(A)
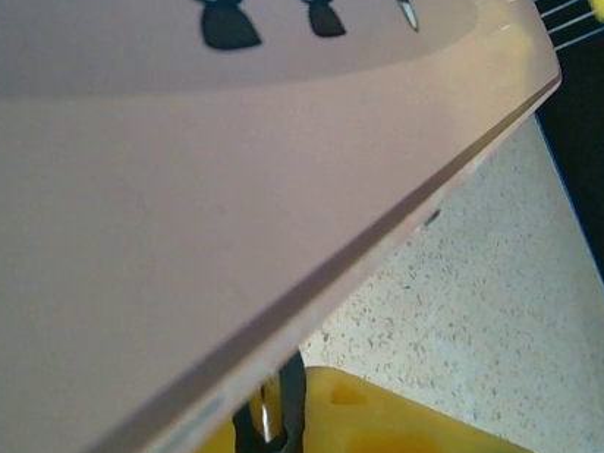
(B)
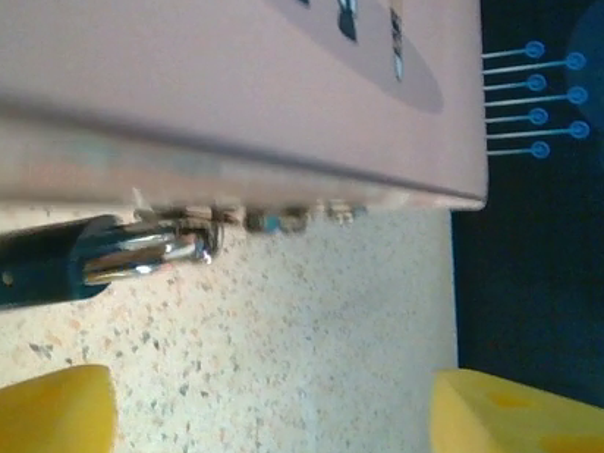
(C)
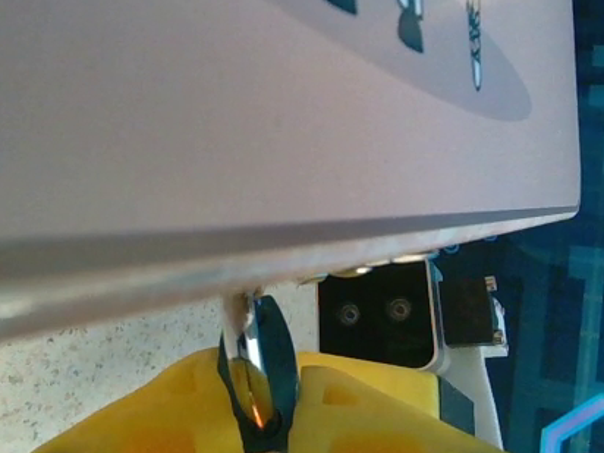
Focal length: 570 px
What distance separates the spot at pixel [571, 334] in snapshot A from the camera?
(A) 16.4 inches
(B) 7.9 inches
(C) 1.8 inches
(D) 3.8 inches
(A) 16.4 inches
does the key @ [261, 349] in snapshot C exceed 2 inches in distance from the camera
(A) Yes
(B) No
(A) Yes
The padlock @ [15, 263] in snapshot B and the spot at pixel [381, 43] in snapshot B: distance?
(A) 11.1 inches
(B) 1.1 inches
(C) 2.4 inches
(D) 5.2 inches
(C) 2.4 inches
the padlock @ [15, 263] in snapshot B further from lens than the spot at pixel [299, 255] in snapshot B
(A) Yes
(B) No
(B) No
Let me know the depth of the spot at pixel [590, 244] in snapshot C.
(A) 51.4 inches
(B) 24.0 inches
(B) 24.0 inches
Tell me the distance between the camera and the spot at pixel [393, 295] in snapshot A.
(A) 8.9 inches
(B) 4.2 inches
(A) 8.9 inches
